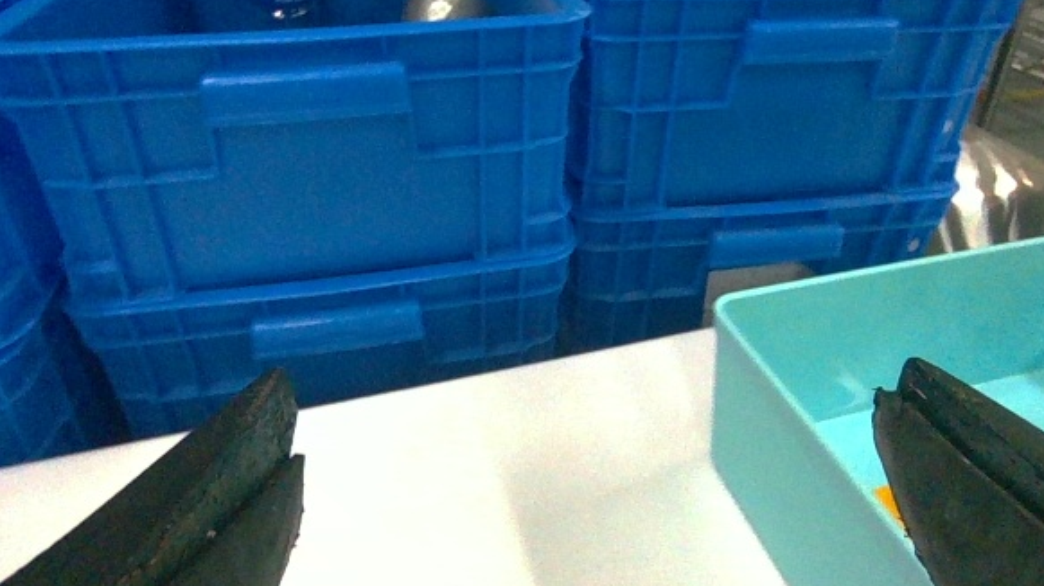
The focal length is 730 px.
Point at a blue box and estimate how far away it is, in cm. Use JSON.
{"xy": [642, 268], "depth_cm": 55.0}
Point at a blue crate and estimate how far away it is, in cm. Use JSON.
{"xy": [214, 150], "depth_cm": 38.8}
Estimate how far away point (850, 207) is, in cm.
55.1
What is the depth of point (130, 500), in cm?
7.6
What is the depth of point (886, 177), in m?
0.56
